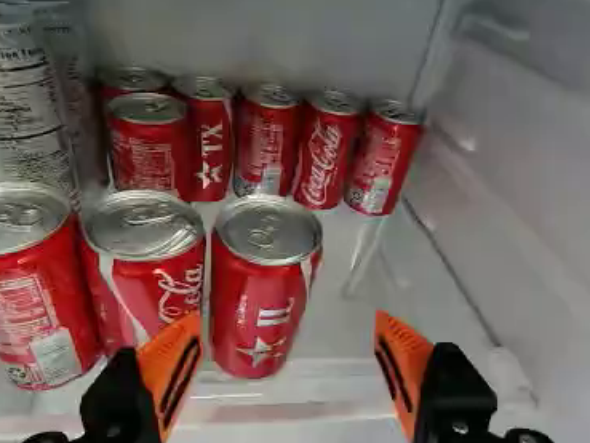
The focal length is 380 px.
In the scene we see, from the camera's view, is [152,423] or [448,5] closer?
[152,423]

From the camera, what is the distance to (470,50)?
34.0 centimetres

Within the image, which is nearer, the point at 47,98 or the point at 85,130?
the point at 47,98

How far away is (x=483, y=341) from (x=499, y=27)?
244 millimetres

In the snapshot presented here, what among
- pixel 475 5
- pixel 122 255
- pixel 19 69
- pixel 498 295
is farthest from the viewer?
pixel 475 5

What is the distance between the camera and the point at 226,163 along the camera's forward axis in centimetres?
35.6

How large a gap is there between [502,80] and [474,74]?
38mm

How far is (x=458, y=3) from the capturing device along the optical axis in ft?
1.148

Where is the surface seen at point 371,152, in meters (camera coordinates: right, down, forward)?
(0.072, -0.063, 0.367)

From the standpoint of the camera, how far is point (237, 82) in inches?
14.24

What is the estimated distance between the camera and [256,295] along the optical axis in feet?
0.606

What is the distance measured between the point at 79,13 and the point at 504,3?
32.2cm

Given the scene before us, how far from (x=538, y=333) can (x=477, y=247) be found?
0.086 meters

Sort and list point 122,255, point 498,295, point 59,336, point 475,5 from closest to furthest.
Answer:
point 122,255 < point 59,336 < point 498,295 < point 475,5

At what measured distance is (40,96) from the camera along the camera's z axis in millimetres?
236

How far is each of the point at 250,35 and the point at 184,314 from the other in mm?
257

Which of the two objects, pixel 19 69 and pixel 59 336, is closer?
pixel 59 336

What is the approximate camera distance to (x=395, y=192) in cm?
39.1

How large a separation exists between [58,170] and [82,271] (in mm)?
110

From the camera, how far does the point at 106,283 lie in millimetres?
169

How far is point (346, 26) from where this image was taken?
13.89 inches

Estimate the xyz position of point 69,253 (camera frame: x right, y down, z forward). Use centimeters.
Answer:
(-10.6, 1.5, 17.6)

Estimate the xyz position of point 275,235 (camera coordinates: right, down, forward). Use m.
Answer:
(-0.010, 0.008, 0.191)
